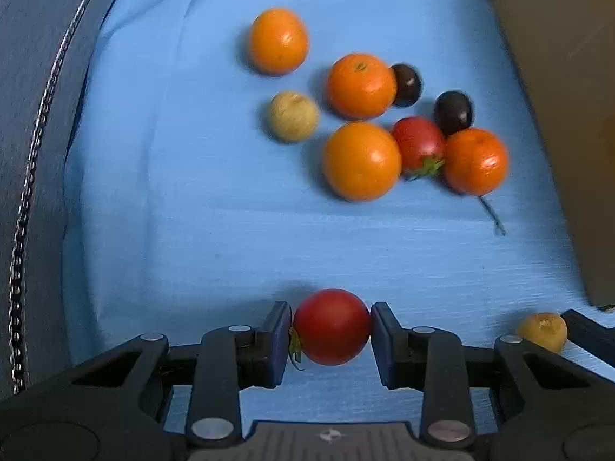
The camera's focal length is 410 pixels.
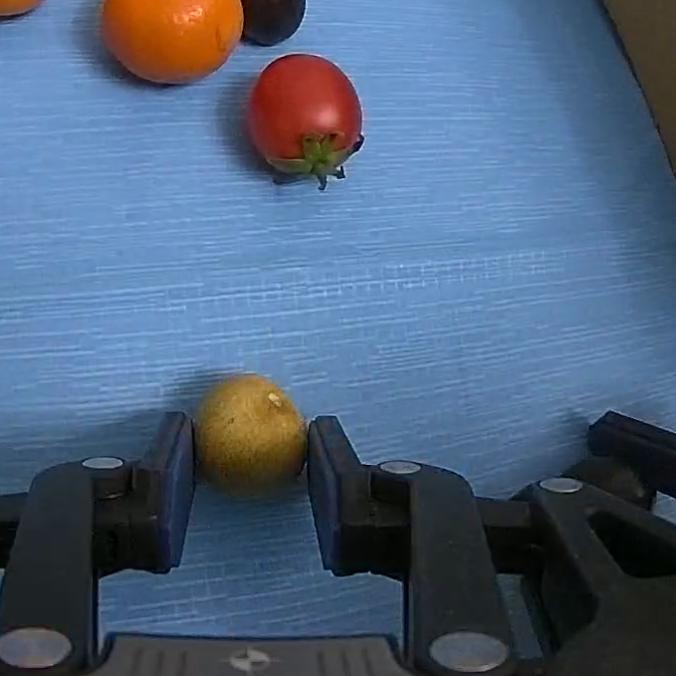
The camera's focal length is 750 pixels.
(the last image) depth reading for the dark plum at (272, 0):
21.1 centimetres
